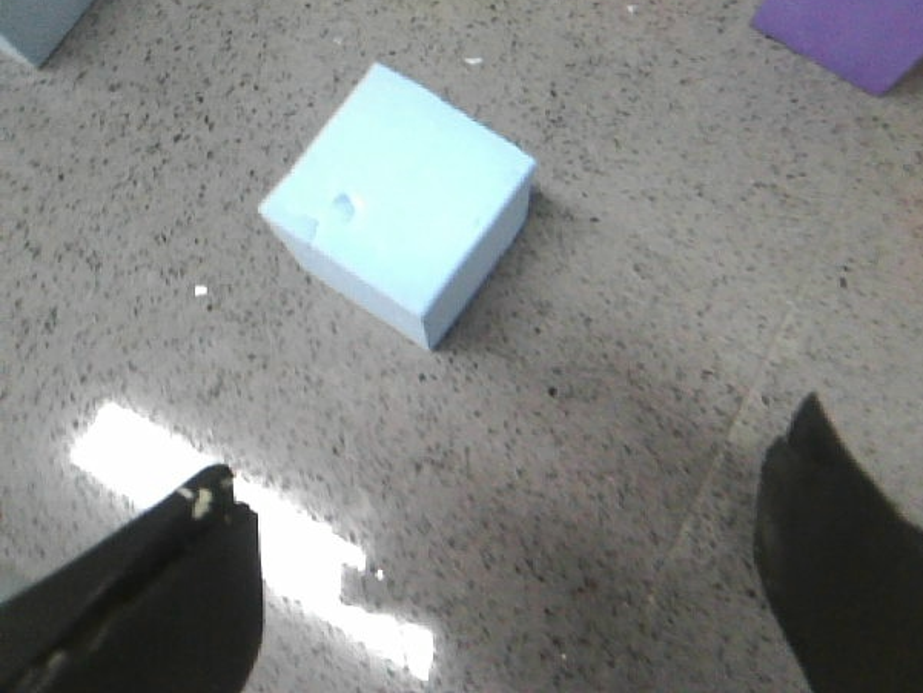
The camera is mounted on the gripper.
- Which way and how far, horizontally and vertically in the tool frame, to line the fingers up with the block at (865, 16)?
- Right 131 mm; up 72 mm.
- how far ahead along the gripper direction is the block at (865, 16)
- ~195 mm.
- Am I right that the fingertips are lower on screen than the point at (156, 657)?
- No.
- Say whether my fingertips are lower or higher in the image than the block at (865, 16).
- Lower.
